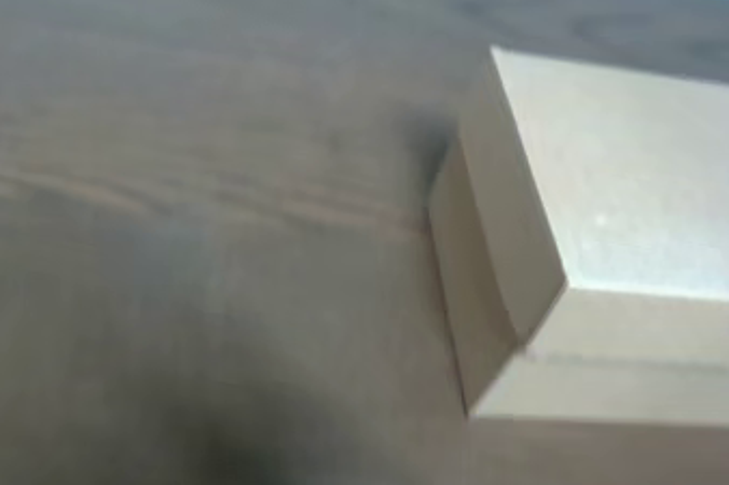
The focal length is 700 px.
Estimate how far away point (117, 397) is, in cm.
28.5
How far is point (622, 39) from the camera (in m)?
0.543
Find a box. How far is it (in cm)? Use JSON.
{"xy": [710, 266], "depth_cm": 24.9}
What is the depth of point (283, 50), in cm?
45.1
